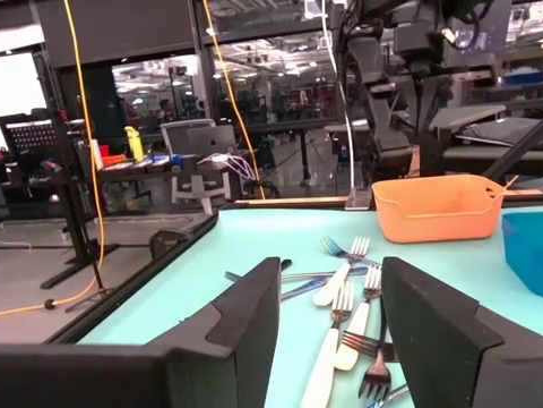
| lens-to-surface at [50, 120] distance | 2.15 metres. |
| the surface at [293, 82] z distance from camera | 3.53 metres. |
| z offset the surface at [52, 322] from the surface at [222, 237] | 1.40 metres. |
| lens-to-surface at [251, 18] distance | 3.49 metres. |
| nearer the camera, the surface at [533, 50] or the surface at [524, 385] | The surface at [524, 385]. |
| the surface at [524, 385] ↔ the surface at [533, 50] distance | 4.00 metres. |
